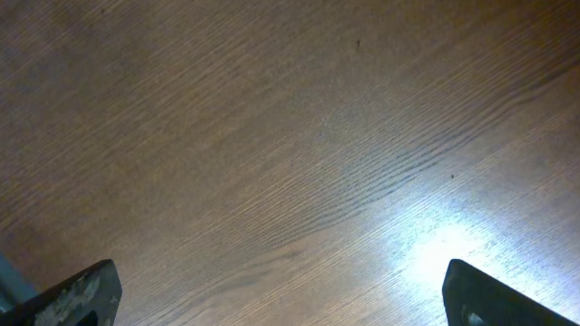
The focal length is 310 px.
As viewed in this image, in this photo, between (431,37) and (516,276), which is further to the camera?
(516,276)

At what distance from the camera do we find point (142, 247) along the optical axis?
0.292 m

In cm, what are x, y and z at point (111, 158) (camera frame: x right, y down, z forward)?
(-16.1, -0.4, 27.7)

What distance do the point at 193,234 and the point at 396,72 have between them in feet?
0.789

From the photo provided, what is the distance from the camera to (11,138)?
26.9 centimetres

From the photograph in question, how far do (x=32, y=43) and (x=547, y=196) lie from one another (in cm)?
49.7

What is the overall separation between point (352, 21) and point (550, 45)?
0.186 meters

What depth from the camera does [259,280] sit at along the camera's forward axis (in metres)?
0.305

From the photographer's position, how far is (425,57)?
281 millimetres

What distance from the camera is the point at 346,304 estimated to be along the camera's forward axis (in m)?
0.315

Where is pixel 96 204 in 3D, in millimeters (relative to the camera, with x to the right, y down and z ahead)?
(-179, 39, 283)

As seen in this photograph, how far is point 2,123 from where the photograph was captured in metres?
0.266

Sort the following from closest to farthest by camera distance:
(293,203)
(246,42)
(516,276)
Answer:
(246,42), (293,203), (516,276)

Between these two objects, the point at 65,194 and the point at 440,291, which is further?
the point at 440,291

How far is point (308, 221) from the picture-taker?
298 mm

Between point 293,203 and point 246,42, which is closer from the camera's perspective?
point 246,42

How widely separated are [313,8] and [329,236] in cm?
20.9

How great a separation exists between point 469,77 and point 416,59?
53 millimetres

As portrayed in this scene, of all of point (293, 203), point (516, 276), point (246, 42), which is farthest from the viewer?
point (516, 276)

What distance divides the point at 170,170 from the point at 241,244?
0.317ft

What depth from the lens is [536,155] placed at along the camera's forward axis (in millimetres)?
303

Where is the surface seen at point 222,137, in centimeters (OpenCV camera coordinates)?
(-6.1, -2.3, 28.1)

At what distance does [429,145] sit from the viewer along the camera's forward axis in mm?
294
